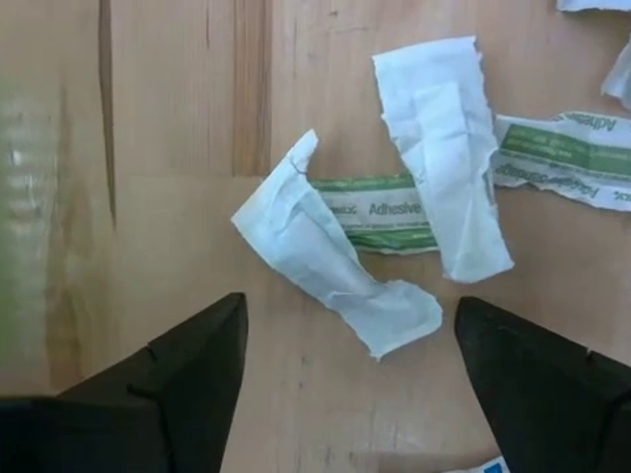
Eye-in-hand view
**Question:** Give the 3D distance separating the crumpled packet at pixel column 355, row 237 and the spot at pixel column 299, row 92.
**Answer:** That's roughly 0.039 m.

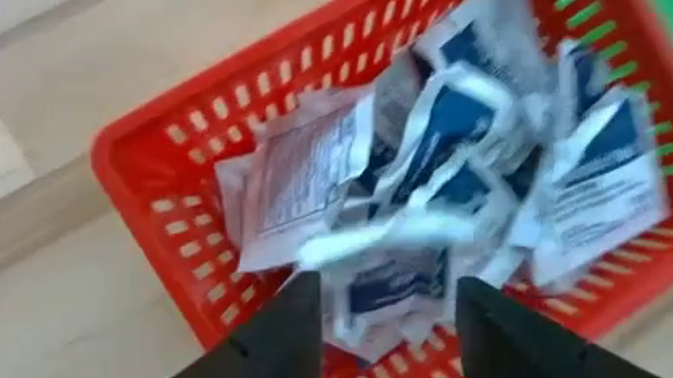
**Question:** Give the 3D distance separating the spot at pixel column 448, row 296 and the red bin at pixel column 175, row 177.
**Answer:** That's roughly 0.089 m.

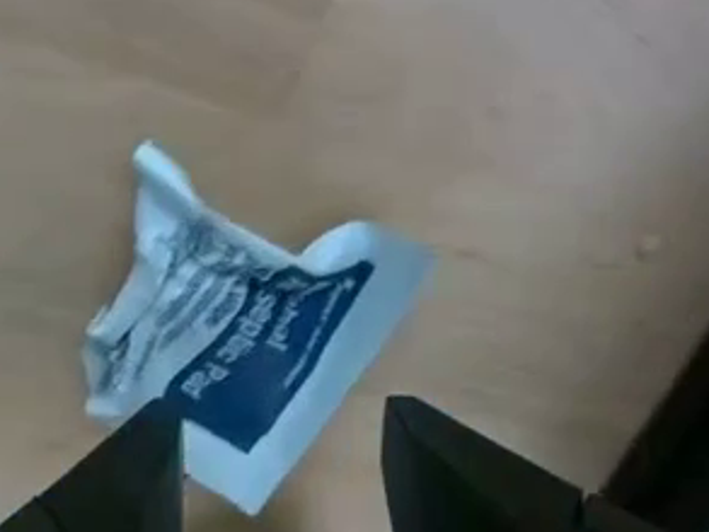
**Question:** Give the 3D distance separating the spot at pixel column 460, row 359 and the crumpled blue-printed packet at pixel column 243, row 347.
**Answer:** That's roughly 0.037 m.

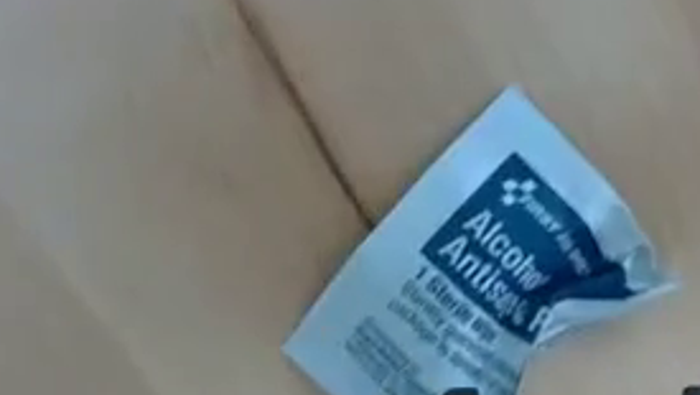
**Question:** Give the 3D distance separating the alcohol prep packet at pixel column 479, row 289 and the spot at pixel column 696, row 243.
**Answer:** That's roughly 0.032 m.

